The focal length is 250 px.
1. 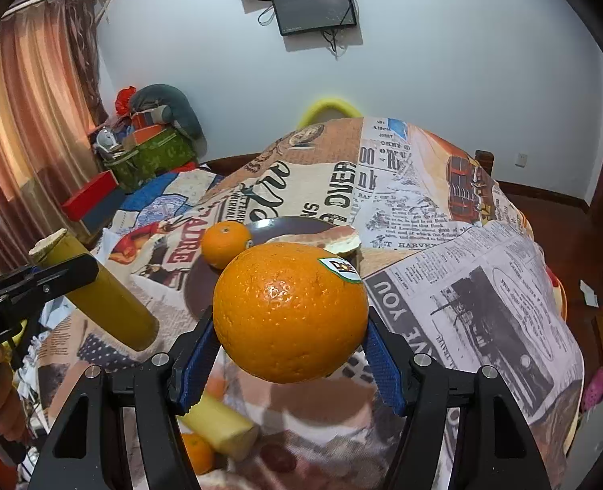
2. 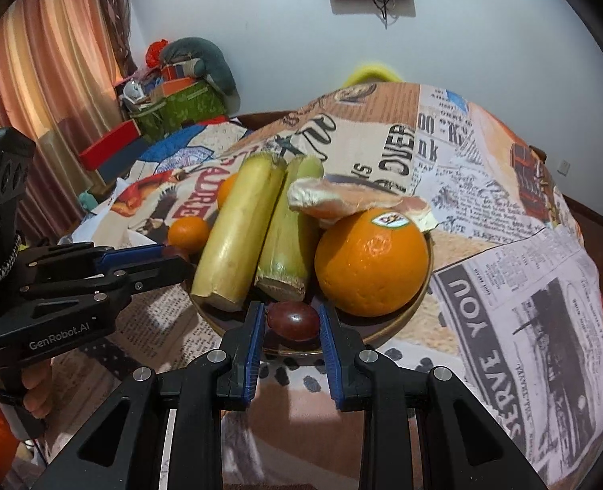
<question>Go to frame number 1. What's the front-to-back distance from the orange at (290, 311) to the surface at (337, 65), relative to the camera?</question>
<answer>0.979 m</answer>
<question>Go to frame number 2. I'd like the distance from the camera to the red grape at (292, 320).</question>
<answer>0.115 m</answer>
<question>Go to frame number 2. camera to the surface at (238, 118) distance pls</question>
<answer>0.867 m</answer>
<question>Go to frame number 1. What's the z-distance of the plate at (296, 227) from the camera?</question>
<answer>0.322 m</answer>
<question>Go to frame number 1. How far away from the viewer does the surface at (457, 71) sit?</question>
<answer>0.867 m</answer>
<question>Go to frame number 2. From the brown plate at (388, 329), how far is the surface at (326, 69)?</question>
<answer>1.401 m</answer>
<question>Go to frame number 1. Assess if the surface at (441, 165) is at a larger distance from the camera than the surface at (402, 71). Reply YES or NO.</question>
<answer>NO</answer>
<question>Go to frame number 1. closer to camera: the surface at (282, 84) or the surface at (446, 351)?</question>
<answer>the surface at (446, 351)</answer>
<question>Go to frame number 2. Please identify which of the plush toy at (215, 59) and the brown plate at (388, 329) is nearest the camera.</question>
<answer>the brown plate</answer>
